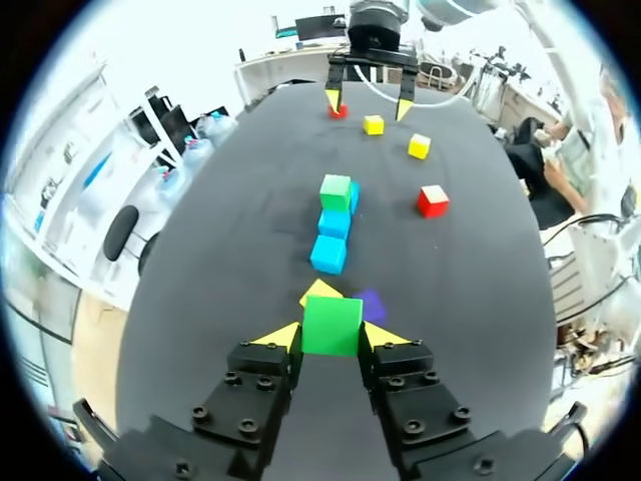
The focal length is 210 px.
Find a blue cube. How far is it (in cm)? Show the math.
Pixel: (331, 250)
Edges: (324, 271), (333, 237)
Span in pixels = √((333 − 324)² + (271 − 237)²) = 35 px
Real span ≈ 3.8 cm
Distance = focal length × real span ÷ span in pixels = 210 × 3.8 ÷ 35 = 22.8 cm
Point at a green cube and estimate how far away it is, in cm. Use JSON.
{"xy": [333, 320], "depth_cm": 9.7}
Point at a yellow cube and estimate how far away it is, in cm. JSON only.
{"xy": [419, 144], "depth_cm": 30.4}
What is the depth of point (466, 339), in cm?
17.9
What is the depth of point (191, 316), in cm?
22.6
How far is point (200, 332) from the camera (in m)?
0.215
